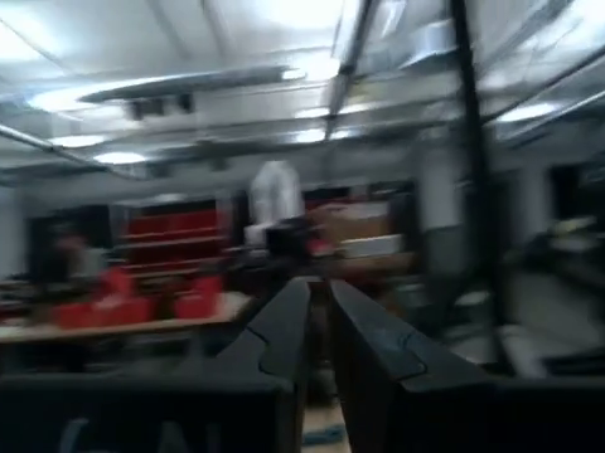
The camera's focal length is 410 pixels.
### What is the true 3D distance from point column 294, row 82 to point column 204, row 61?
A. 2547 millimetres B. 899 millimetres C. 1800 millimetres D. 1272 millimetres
B.

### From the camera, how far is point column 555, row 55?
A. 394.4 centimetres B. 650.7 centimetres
A.

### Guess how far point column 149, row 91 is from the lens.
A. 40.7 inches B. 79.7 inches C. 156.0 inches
C.

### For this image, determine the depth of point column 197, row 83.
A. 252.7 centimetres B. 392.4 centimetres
B.

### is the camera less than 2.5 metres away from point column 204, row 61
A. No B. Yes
A.

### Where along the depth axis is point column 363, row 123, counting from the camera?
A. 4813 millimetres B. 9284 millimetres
A.

